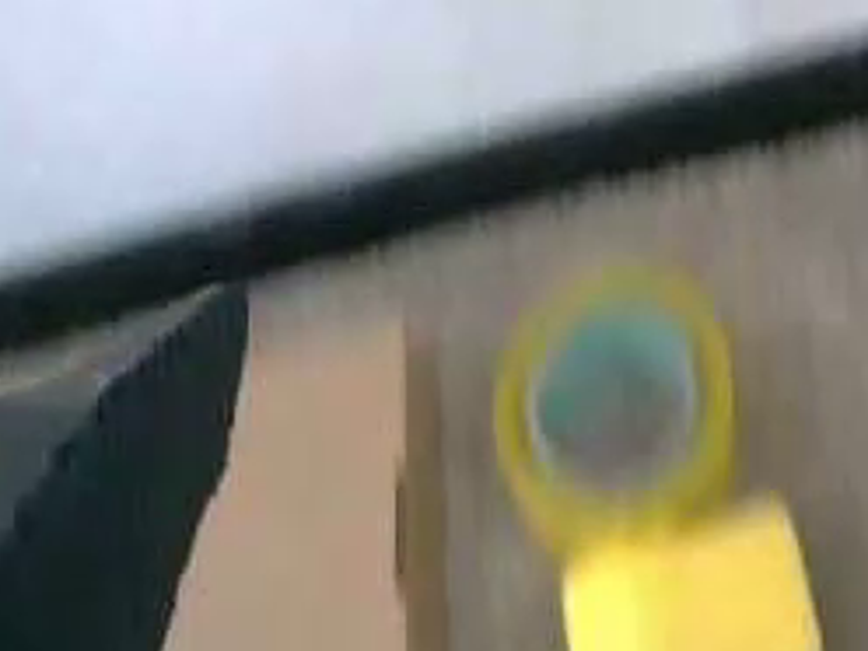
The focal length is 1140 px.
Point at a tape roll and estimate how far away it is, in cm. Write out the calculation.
Pixel: (614, 393)
Edges: (496, 437), (729, 374)
Apparent size = sqrt((729 - 496)^2 + (437 - 374)^2) = 241 px
Real size ≈ 11.8 cm
Depth = focal length * real size / apparent size = 1140 * 11.8 / 241 = 55.8 cm
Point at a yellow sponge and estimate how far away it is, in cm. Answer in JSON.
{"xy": [691, 628], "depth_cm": 51.9}
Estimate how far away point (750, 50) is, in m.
0.626
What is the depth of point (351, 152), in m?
0.637
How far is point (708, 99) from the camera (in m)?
0.641
